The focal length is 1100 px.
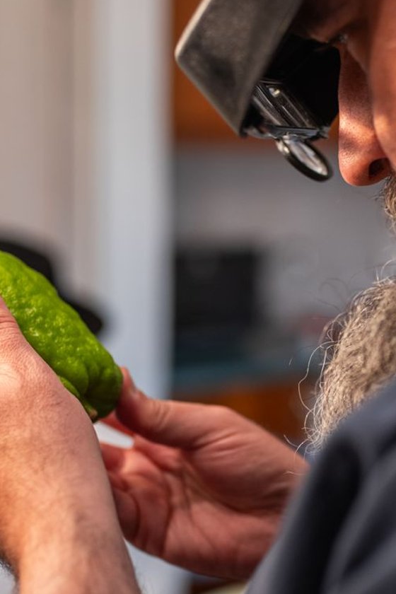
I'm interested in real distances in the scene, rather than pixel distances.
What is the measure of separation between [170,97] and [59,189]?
0.48 metres

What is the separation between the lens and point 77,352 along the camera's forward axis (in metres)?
0.92

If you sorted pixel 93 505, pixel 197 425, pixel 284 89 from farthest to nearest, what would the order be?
pixel 197 425
pixel 284 89
pixel 93 505

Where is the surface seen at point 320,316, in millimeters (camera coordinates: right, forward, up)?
(486, 4315, -77)

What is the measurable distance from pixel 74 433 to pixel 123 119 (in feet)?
9.16

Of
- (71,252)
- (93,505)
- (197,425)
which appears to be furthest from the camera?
(71,252)

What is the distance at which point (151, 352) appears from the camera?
3.59m

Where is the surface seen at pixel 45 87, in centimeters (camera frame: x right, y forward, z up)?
(-48, 349, 66)

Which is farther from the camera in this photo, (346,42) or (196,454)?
(196,454)

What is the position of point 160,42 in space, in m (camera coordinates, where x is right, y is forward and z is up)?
(-0.12, 3.54, 0.82)

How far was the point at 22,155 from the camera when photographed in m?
3.47

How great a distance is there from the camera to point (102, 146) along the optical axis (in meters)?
3.46

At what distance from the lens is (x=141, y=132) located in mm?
3520

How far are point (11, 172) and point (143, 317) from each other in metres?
0.62

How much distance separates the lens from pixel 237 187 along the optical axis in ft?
14.2

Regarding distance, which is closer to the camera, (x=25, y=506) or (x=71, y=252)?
(x=25, y=506)

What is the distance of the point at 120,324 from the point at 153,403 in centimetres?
249

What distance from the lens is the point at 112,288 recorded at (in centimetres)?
353

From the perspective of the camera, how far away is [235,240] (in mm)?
4290

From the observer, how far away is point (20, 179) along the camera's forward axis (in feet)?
11.4

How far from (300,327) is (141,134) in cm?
109

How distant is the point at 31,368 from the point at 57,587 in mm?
206

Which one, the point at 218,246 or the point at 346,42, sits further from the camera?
the point at 218,246
